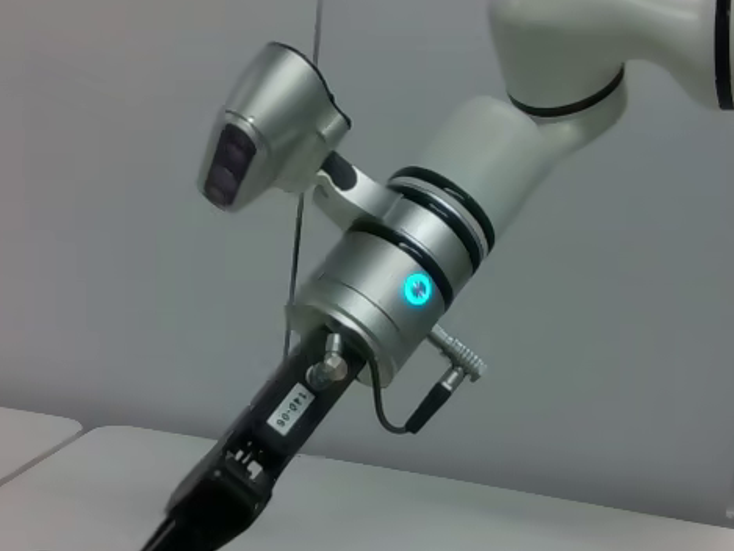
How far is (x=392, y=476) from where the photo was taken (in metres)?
0.781

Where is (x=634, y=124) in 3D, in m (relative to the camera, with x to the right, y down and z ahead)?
(0.208, -0.117, 0.766)

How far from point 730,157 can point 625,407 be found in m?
0.213

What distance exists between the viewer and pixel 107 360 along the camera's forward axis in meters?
0.848

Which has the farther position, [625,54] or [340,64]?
[340,64]

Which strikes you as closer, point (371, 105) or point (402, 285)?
point (402, 285)

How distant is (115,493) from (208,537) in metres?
0.297

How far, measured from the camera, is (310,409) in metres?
0.416

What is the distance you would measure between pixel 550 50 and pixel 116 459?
0.473m

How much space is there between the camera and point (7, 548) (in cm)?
56.9

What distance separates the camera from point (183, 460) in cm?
75.7

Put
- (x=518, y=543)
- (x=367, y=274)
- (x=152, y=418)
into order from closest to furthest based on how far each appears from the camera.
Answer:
1. (x=367, y=274)
2. (x=518, y=543)
3. (x=152, y=418)

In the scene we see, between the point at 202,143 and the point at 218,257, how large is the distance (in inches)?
3.87

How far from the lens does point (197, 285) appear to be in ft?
2.719

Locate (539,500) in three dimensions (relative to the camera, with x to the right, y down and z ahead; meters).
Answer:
(0.137, 0.179, 0.765)

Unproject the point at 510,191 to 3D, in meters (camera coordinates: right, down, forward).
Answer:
(0.069, -0.040, 0.467)

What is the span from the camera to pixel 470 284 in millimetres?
799

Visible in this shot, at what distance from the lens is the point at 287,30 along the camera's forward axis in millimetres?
787

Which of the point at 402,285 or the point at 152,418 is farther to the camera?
the point at 152,418

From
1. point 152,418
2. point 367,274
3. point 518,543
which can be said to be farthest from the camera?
point 152,418

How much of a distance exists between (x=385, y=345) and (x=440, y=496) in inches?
14.11

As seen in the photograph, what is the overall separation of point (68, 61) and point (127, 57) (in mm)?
53

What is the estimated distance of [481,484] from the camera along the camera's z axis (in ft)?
2.693
